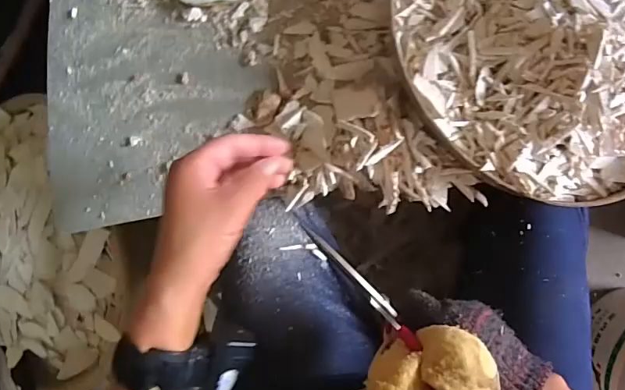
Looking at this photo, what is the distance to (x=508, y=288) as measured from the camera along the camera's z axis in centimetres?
43.4

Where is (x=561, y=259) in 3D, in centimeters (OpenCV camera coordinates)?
(23.7, 5.7, 41.6)

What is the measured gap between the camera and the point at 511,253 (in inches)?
17.31

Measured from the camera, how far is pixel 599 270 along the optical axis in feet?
2.805

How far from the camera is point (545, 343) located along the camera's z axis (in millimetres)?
403

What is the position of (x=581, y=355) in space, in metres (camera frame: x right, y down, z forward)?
(0.267, 0.154, 0.406)

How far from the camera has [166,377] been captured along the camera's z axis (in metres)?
0.286

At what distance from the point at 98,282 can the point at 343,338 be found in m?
0.506

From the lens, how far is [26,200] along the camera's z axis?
772 millimetres

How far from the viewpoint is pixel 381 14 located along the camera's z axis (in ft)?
1.392

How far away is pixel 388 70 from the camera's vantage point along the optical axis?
422 mm

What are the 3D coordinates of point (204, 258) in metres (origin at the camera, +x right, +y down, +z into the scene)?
(-0.070, 0.040, 0.304)

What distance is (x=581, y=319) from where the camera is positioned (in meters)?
0.414
